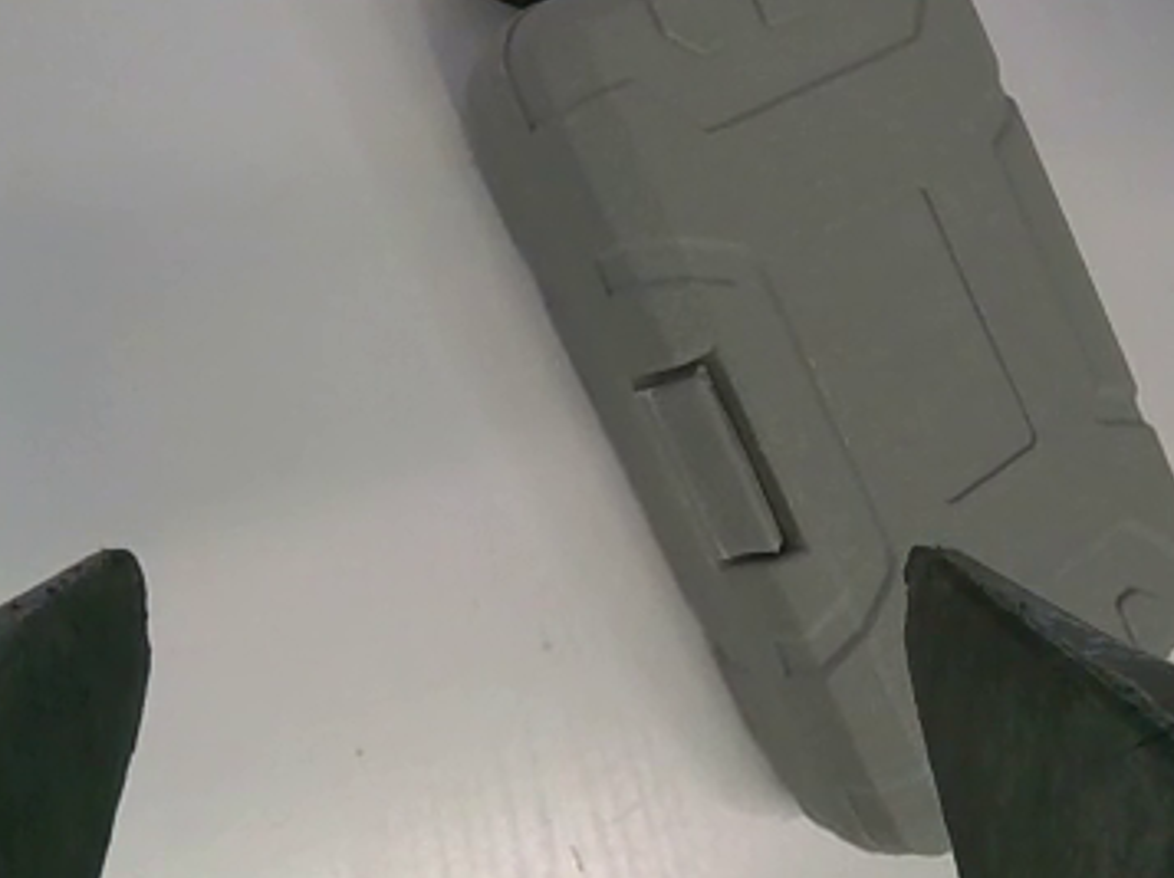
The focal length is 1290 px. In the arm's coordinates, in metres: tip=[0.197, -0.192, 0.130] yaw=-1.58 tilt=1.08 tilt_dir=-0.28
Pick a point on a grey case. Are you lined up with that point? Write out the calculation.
Grey case: at (777, 202)
Going straight down, the gripper lands at: (262, 596)
Offset right in the picture: about 0.092 m
Offset up in the picture: about 0.080 m
Picture right, in the arm's axes = (cos(yaw), sin(yaw)) = (cos(-1.58), sin(-1.58)) = (-0.009, -1.000)
Picture up, in the arm's axes = (-sin(yaw), cos(yaw)) = (1.000, -0.009)
Move = offset right * picture right + offset up * picture up = 0.092 * (-0.009, -1.000) + 0.080 * (1.000, -0.009) = (0.079, -0.093) m
New position = tip + move = (0.197, -0.192) + (0.079, -0.093) = (0.276, -0.285) m
Length of the move = sqrt(0.079^2 + (-0.093)^2) = 0.122 m
Lined up (within 0.02 m)? 0.122 >= 0.02, so no
